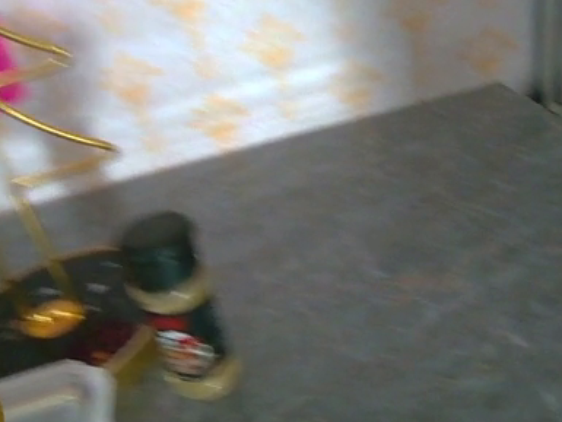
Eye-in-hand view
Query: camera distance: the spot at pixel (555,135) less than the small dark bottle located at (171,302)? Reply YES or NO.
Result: NO
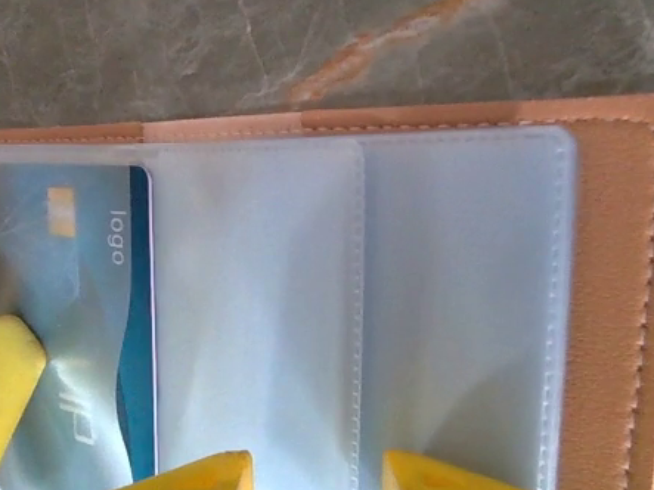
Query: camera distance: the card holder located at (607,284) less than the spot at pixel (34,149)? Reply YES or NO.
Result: YES
